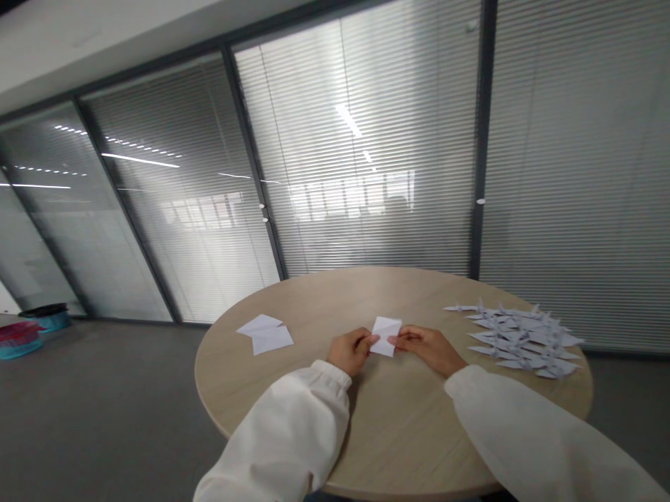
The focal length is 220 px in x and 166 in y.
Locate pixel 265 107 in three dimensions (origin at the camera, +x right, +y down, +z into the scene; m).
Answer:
(-0.353, -0.966, 1.126)

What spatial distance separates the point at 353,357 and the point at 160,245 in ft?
6.278

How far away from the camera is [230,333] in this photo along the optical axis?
551mm

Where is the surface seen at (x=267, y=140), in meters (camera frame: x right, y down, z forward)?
(-0.364, -0.792, 1.194)

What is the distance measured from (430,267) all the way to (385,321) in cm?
107.1

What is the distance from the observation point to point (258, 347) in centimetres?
49.9

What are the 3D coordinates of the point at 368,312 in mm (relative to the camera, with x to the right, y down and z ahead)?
(94, 225, 619)

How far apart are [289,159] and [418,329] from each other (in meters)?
1.216

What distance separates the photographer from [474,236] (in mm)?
1120

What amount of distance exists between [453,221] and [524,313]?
0.737m

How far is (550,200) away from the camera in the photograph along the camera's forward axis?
3.393 feet

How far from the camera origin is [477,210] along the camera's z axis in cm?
107.1

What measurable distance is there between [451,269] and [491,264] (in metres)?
0.201

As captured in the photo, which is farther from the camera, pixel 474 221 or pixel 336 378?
pixel 474 221

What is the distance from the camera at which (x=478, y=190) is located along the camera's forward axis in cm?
102.5

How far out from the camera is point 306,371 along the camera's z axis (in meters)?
0.327

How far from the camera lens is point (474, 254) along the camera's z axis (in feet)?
3.822

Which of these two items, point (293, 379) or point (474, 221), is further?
point (474, 221)

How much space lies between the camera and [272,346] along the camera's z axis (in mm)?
500

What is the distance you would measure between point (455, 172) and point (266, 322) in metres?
1.116
